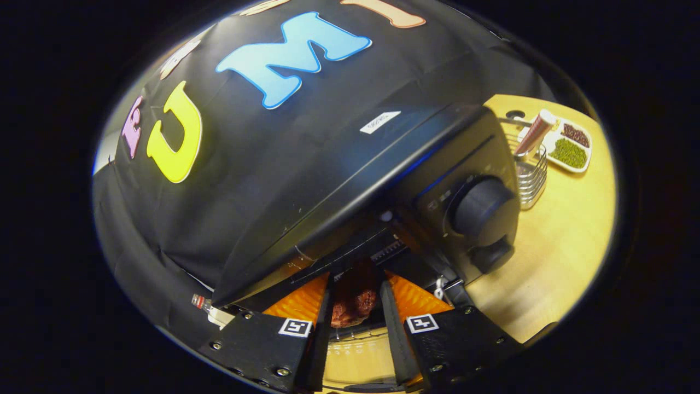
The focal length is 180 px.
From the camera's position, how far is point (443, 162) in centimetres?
6.1

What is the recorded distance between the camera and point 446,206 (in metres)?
0.07

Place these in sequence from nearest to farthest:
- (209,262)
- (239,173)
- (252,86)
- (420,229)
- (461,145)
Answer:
(461,145) < (420,229) < (252,86) < (239,173) < (209,262)

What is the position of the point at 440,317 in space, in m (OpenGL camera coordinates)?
(0.042, -0.064, -0.058)

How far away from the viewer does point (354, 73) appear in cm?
29.7

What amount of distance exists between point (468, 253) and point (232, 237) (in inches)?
25.72

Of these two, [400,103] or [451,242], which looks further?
[400,103]

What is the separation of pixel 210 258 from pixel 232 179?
0.41 m

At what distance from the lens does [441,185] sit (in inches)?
2.64

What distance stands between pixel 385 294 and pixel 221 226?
0.61 m

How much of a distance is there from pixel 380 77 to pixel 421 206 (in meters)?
0.40

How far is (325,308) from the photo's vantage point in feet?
0.28

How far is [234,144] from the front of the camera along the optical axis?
1.148 ft

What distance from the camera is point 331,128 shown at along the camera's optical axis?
0.37m

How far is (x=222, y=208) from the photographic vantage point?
1.481ft

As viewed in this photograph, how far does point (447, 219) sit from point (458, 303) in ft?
0.45

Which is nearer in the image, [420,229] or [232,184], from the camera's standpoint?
[420,229]

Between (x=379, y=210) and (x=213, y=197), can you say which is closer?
(x=379, y=210)

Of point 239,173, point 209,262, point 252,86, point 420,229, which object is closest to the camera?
point 420,229

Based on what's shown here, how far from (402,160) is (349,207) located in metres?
0.03

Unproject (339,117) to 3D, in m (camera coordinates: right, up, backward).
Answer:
(-0.030, 0.214, -0.355)

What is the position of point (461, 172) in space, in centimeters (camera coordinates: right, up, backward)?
(4.7, 1.4, -6.4)

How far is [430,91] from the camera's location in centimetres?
32.1
